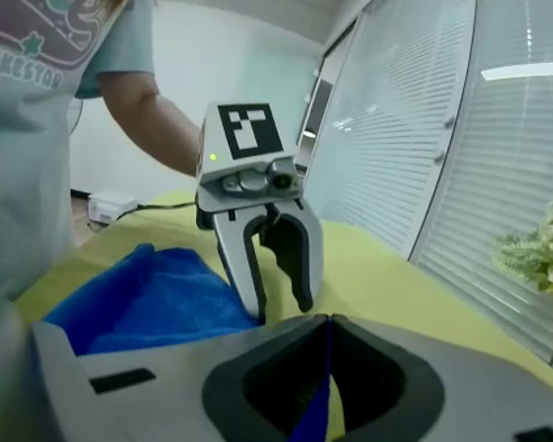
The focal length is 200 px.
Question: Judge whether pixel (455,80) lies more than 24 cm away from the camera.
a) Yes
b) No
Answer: a

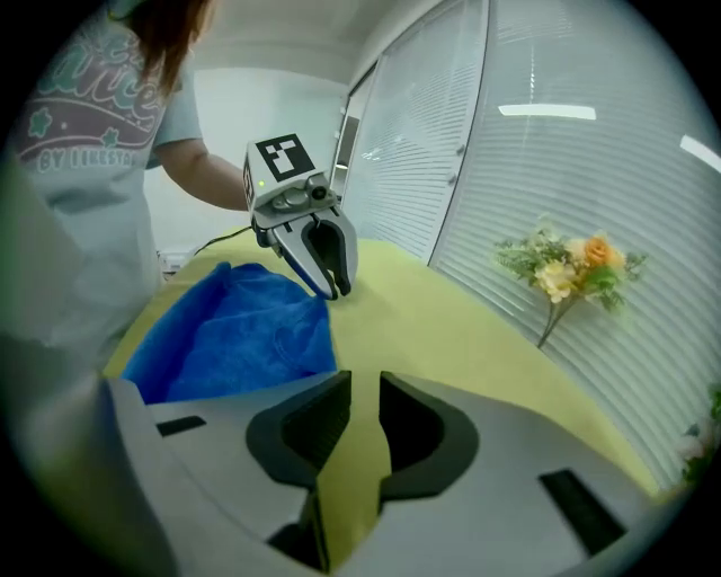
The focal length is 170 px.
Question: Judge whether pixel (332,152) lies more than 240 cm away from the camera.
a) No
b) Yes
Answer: a

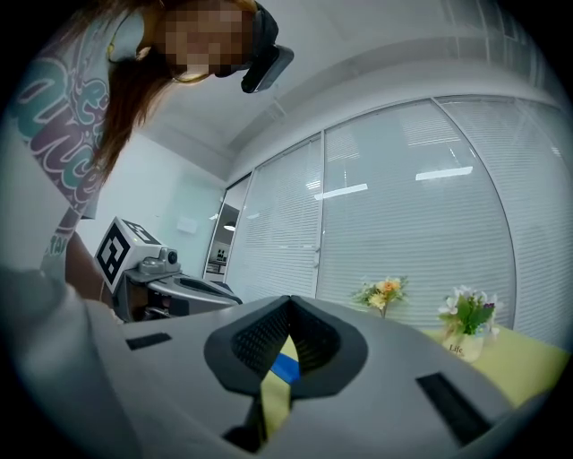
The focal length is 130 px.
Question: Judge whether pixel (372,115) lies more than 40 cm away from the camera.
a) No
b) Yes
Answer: b

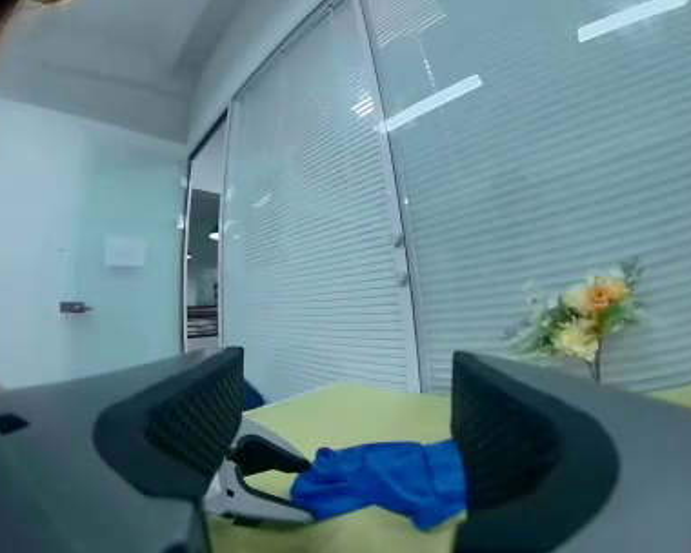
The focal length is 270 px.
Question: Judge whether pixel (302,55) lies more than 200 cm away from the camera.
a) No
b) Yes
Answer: a

